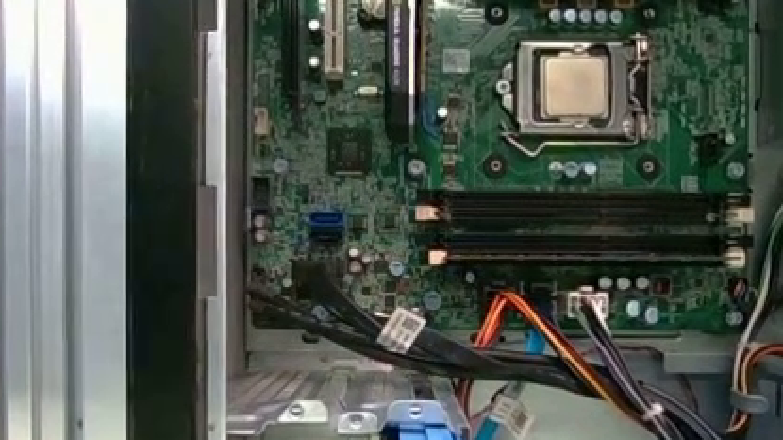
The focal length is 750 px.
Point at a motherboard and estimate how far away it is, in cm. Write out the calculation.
Pixel: (500, 29)
Edges: (252, 79), (750, 82)
Span in pixels = √((750 - 252)² + (82 - 79)²) = 498 px
True span ≈ 24.4 cm
Distance from the camera = focal length · true span / span in pixels = 750 · 24.4 / 498 = 36.7 cm
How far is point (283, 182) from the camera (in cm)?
36.3
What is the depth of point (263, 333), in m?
0.372
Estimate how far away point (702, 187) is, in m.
0.364
